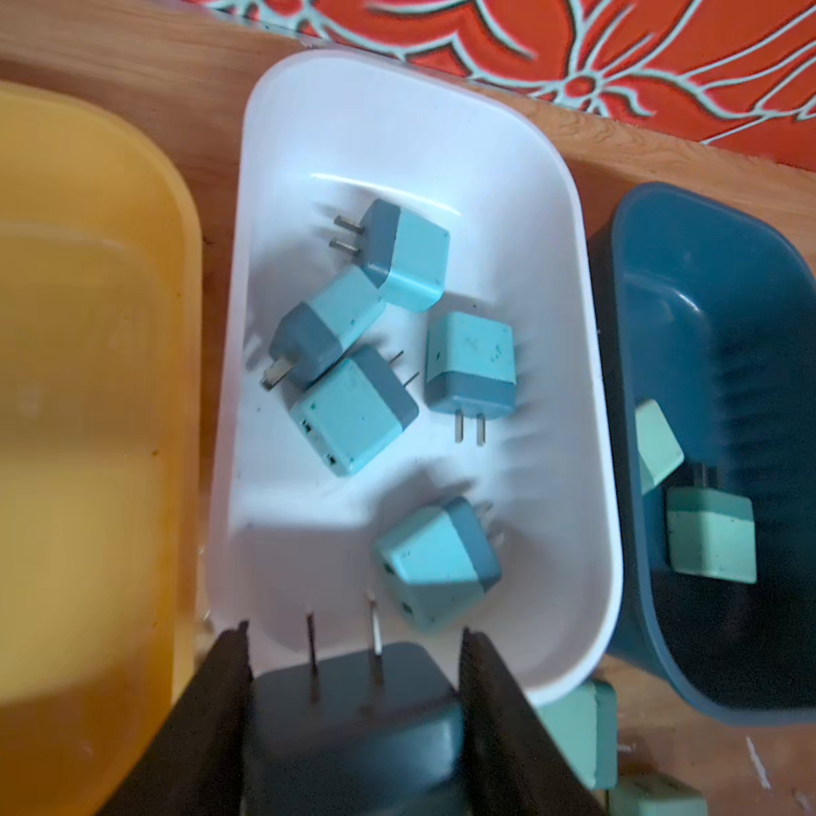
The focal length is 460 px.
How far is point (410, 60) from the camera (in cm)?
32.2
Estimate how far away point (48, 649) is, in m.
0.172
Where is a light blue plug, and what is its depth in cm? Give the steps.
Pixel: (434, 553)
Edge pixels: (390, 590), (486, 537)
Size in the image = sqrt((486 - 390)**2 + (590 - 537)**2) = 110 px
True size ~ 4.9 cm
Depth = focal length * true size / size in the image = 460 * 4.9 / 110 = 20.5 cm
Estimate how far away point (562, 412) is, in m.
0.218
